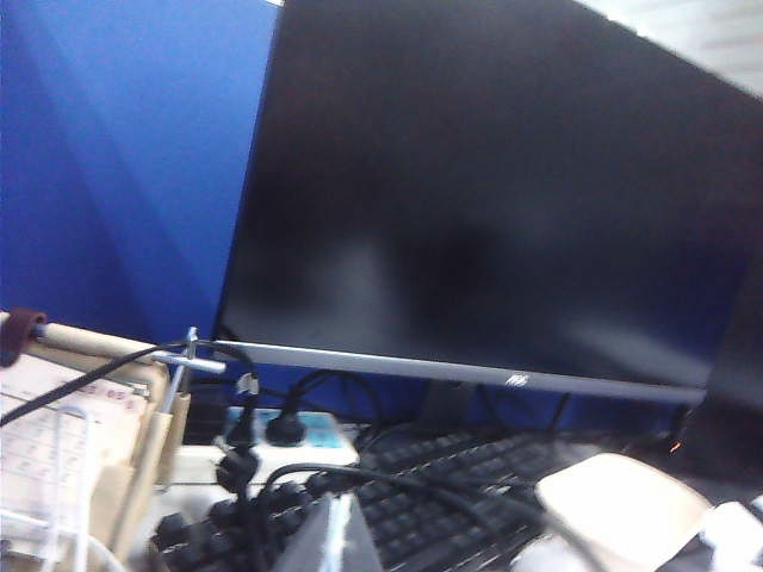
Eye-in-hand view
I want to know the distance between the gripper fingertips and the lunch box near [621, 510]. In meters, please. 0.421 m
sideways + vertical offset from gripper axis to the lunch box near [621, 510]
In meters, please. 0.193 m right, 0.291 m down
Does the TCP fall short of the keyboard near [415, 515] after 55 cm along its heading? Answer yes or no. no
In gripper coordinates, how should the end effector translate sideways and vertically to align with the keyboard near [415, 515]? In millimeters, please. 27 mm right, 308 mm down
